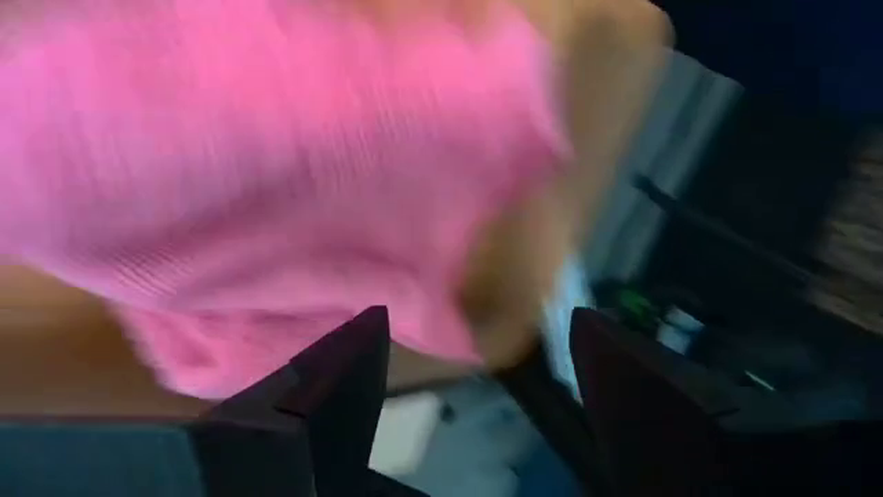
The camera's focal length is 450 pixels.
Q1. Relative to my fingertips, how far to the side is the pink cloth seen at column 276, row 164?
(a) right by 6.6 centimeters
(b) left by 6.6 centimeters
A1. (b)

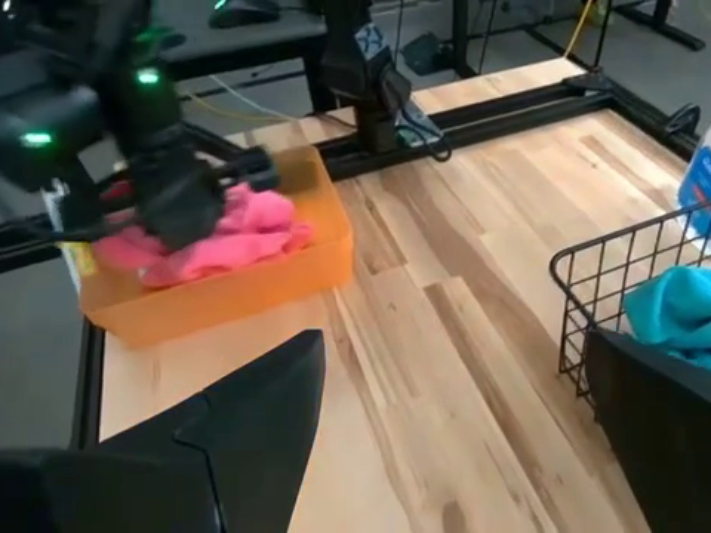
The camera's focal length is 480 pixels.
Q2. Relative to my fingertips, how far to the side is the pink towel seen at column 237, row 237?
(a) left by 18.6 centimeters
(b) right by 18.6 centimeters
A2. (a)

